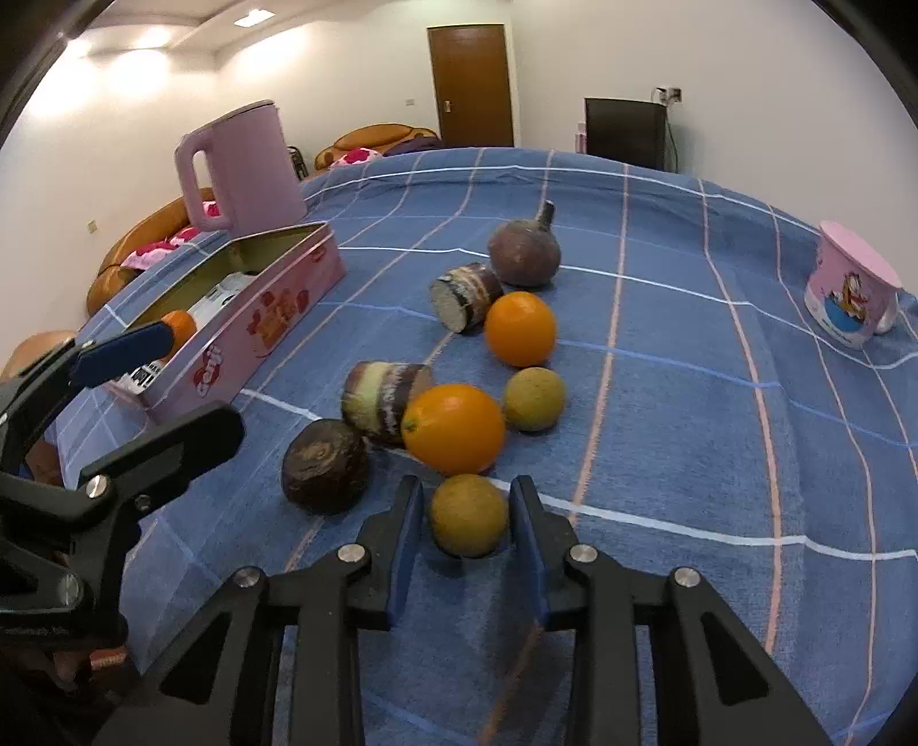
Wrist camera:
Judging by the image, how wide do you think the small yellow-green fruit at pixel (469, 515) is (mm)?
About 25 mm
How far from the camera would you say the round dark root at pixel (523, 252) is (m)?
About 0.202 m
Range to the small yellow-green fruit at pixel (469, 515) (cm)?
About 10.0 cm
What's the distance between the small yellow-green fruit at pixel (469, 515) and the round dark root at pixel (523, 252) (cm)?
About 16.4 cm
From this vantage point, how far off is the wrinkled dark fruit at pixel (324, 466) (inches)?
About 4.6 in
